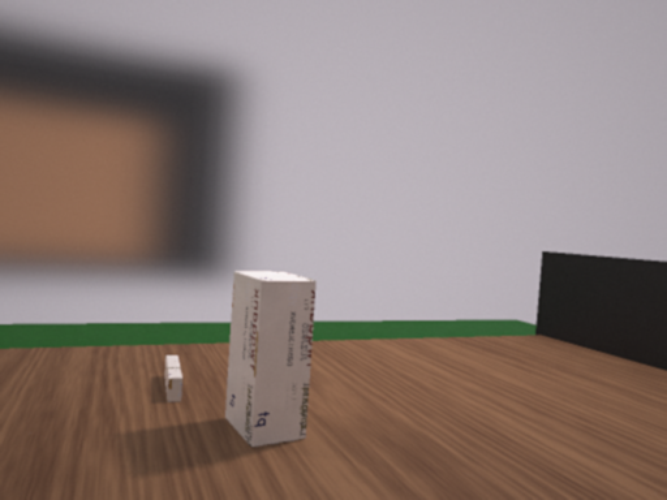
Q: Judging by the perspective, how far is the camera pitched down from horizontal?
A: 2 deg.
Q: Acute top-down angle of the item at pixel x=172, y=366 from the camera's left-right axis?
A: 70 deg.
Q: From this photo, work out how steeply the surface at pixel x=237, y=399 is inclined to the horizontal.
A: 90 deg.
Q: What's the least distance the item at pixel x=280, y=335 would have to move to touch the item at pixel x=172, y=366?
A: 5 cm.
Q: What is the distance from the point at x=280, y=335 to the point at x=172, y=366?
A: 16 cm.
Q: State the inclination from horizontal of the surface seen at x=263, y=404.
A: 90 deg.
